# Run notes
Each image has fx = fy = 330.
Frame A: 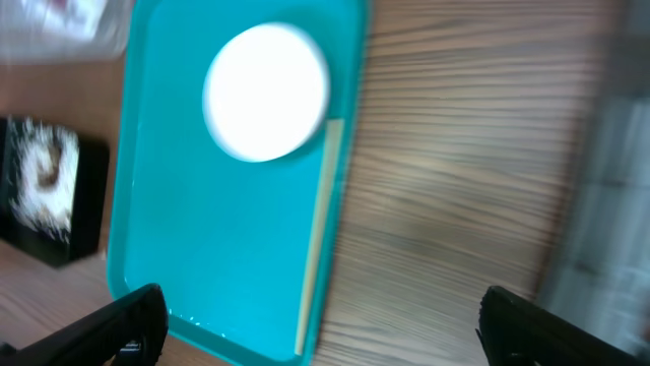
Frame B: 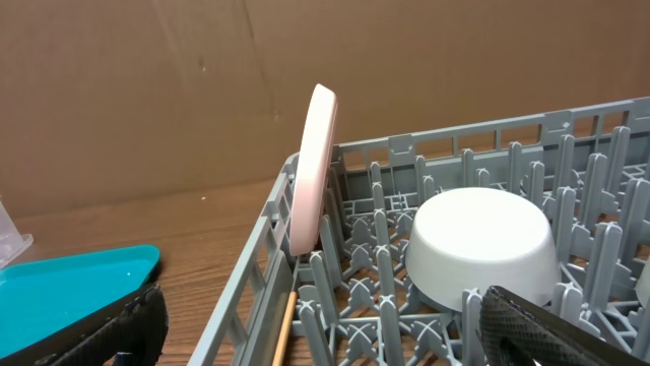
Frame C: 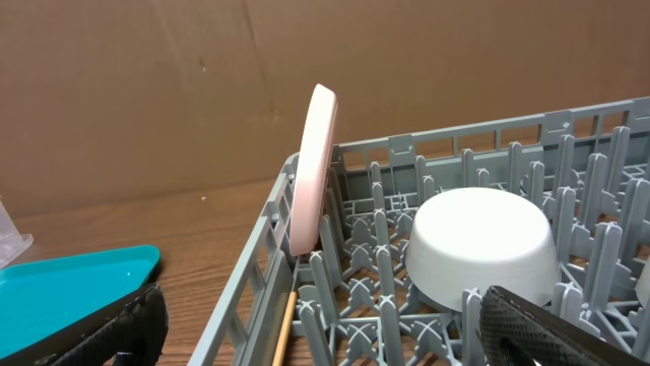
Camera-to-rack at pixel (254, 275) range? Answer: roughly 10.6 inches
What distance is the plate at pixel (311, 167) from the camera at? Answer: roughly 10.6 inches
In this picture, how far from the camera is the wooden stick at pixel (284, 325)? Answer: roughly 11.4 inches
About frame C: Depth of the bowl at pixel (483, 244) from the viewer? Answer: roughly 9.2 inches
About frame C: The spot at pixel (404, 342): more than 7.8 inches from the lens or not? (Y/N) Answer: Y
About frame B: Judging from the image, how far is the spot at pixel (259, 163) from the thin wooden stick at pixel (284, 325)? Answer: roughly 15.7 inches
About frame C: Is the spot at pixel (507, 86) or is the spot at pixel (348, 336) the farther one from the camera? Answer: the spot at pixel (507, 86)
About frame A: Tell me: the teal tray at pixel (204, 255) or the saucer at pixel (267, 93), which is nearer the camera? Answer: the saucer
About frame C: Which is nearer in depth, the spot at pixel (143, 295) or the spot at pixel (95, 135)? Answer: the spot at pixel (143, 295)
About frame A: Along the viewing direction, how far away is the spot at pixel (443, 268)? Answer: roughly 11.1 inches
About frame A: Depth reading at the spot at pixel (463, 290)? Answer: roughly 10.9 inches
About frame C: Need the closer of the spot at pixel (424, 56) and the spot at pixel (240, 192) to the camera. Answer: the spot at pixel (424, 56)
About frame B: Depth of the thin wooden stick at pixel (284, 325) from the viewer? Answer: roughly 11.4 inches
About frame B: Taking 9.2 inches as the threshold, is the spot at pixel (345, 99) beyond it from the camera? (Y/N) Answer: Y
